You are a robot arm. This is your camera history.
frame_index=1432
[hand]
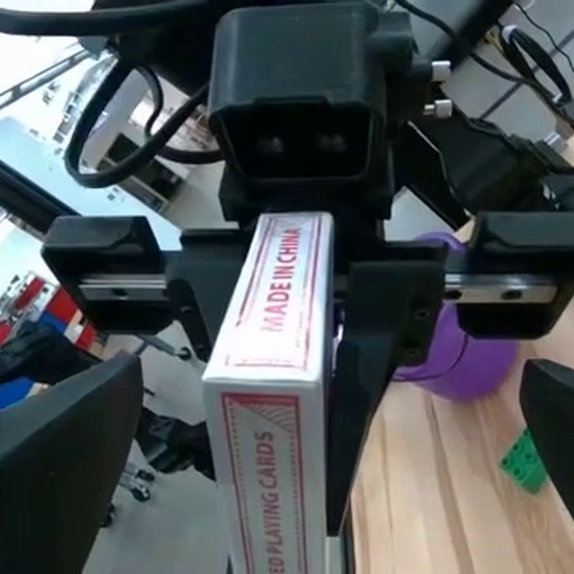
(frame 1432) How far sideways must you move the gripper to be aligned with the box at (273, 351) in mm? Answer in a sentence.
Relative to the jaws, the side-to-side position of the box at (273, 351) is 13 millimetres left.
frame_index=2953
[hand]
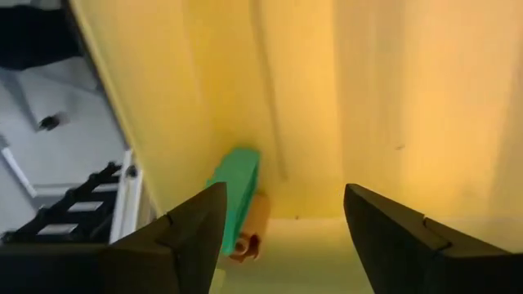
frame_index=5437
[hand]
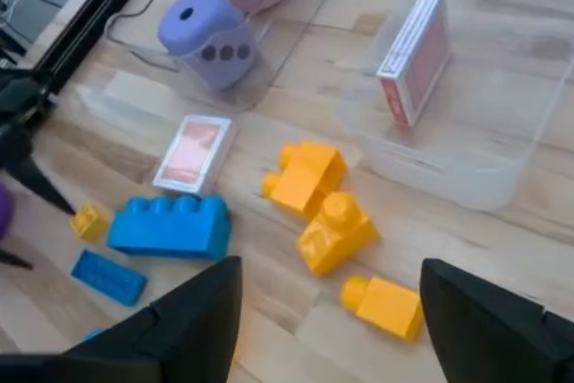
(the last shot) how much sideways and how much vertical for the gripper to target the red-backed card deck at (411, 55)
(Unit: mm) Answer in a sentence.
The horizontal and vertical correction to target the red-backed card deck at (411, 55) is 80 millimetres right and 51 millimetres up.
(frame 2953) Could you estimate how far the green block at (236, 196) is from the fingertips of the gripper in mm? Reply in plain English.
Distance from the fingertips to the green block at (236, 196): 46 millimetres.
